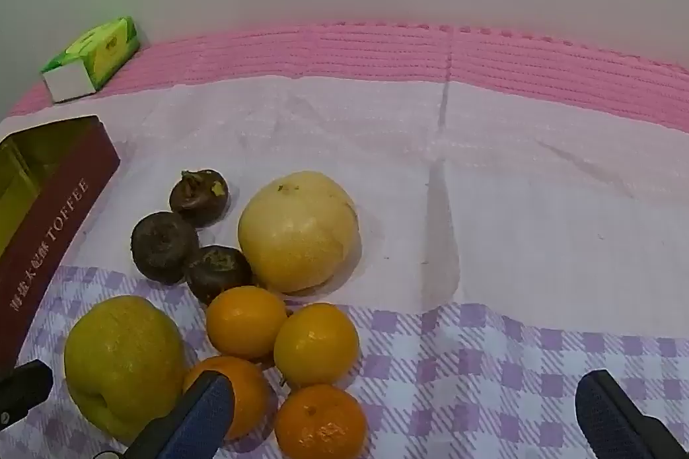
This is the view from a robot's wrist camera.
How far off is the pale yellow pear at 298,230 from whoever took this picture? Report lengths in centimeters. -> About 18.7 centimeters
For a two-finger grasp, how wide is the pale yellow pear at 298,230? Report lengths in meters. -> About 0.061 meters
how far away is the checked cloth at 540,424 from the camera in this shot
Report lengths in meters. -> About 0.171 meters
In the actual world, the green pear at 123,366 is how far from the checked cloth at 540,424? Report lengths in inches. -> About 7.2 inches
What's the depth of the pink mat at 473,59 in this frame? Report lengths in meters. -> About 0.381 meters
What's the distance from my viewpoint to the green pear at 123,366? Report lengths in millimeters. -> About 129 millimeters
